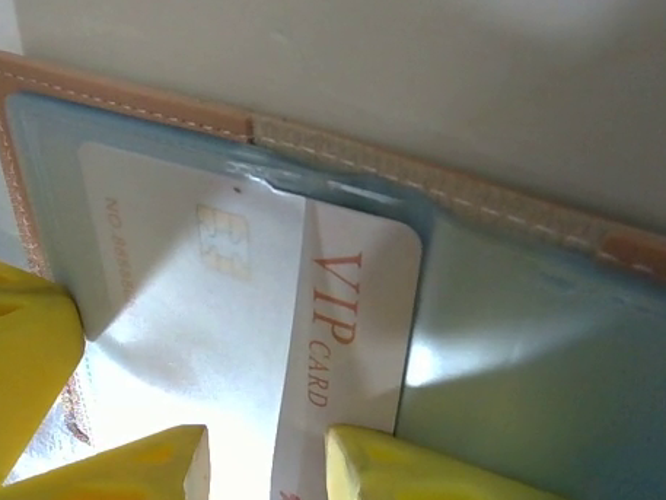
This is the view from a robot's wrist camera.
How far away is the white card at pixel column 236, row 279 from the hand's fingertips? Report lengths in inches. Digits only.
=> 1.2
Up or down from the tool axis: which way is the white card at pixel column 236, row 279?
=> up
